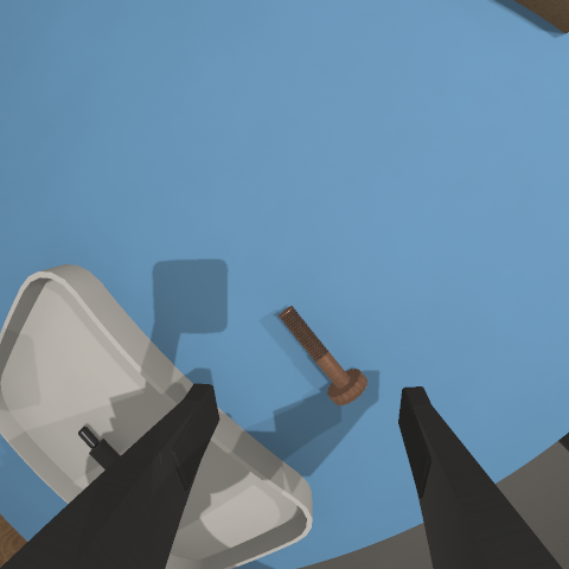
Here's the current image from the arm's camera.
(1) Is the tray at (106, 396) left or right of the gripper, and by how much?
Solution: left by 12.0cm
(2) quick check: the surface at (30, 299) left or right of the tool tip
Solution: left
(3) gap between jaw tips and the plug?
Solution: about 14.0cm
